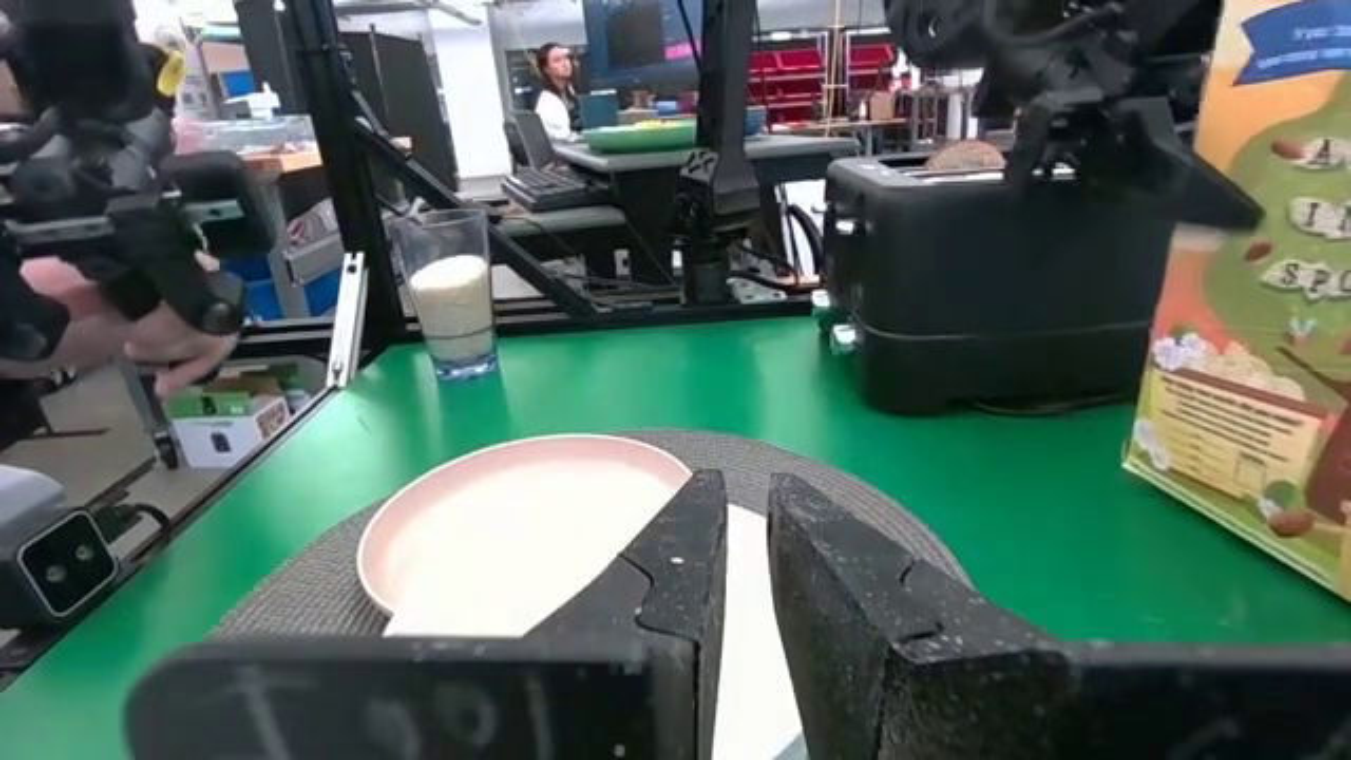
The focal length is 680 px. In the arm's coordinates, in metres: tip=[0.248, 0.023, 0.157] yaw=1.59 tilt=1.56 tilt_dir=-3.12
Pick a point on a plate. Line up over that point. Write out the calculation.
Plate: at (530, 524)
Where the gripper would land: below the image
Offset right in the image: about -0.125 m
Offset up in the image: about 0.264 m
Image right, in the arm's axes = (cos(yaw), sin(yaw)) = (cos(1.59), sin(1.59)) = (-0.019, 1.000)
Image up, in the arm's axes = (-sin(yaw), cos(yaw)) = (-1.000, -0.019)
Move = offset right * image right + offset up * image up = -0.125 * (-0.019, 1.000) + 0.264 * (-1.000, -0.019) = (-0.262, -0.130) m
Target = tip + move = (0.248, 0.023) + (-0.262, -0.130) = (-0.014, -0.107) m
Length of the move = sqrt((-0.262)^2 + (-0.130)^2) = 0.292 m
Already lined up (within 0.02 m)? 0.292 >= 0.02, so no
